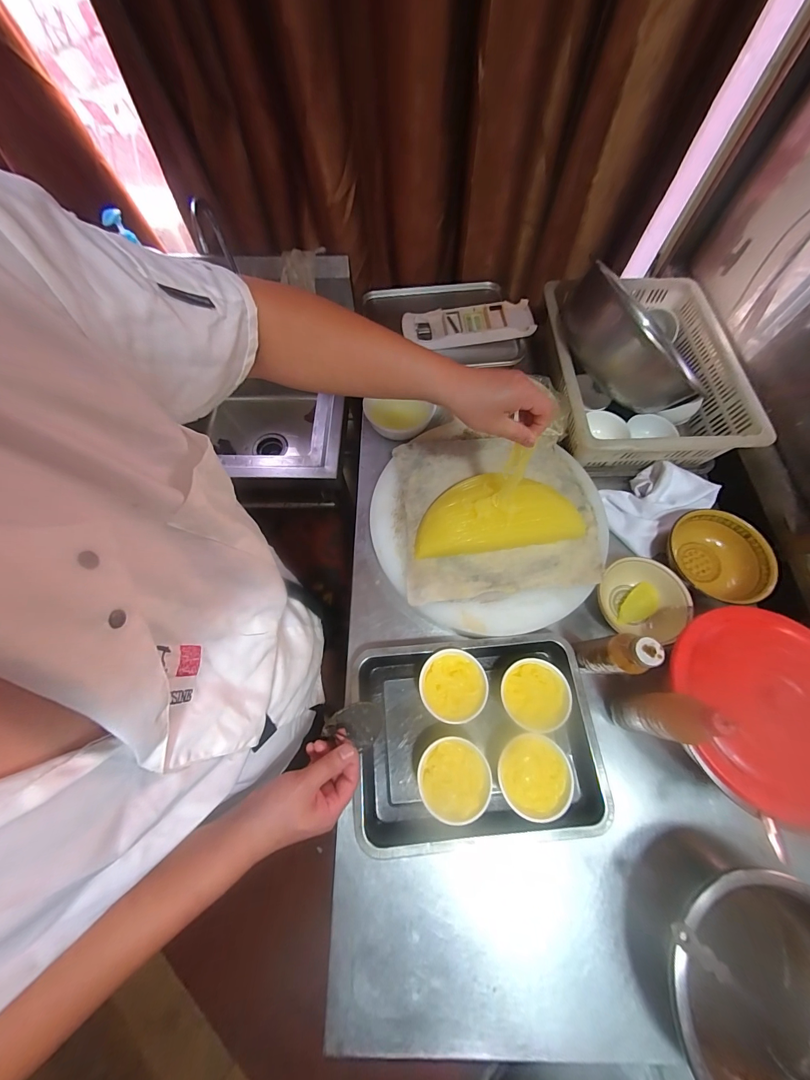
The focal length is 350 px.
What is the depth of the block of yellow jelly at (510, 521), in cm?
64.9
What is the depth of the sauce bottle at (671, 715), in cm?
50.5
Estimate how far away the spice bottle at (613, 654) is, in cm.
54.4
